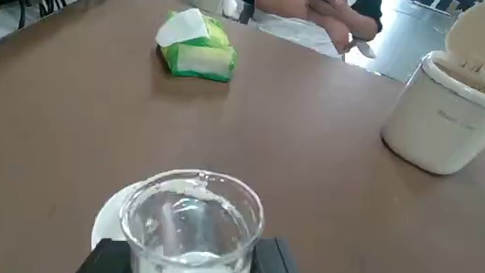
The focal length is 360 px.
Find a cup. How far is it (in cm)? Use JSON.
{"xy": [191, 222], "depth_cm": 14.6}
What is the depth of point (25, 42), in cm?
50.8
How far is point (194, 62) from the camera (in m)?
0.53
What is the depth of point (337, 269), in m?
0.34
